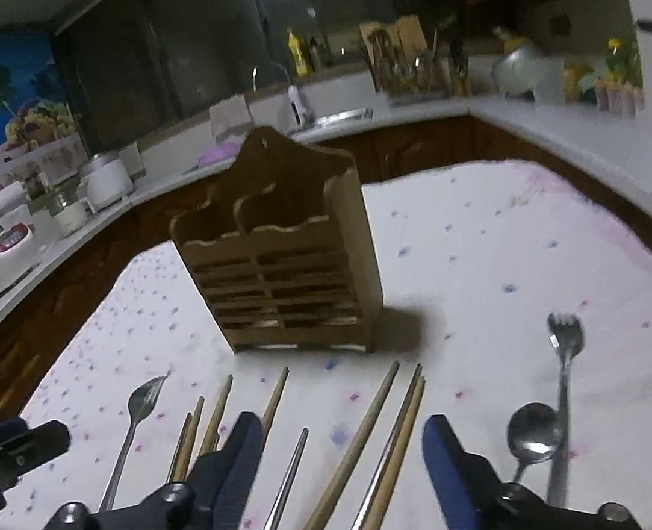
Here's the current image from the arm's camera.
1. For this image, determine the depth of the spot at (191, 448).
It's roughly 0.25 meters from the lens.
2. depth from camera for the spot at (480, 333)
The depth is 0.27 meters.
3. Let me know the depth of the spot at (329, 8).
About 1.62 meters.
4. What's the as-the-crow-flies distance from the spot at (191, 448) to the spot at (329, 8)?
About 2.05 meters, straight-line.
